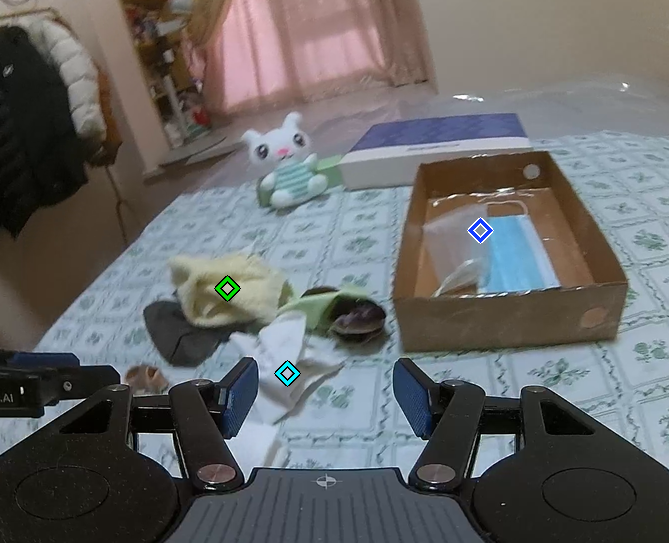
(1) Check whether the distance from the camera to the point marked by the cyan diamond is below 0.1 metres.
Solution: nope
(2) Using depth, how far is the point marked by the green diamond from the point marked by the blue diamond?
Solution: roughly 0.311 metres
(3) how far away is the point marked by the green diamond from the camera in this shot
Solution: roughly 0.418 metres
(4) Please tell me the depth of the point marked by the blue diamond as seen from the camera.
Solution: roughly 0.435 metres
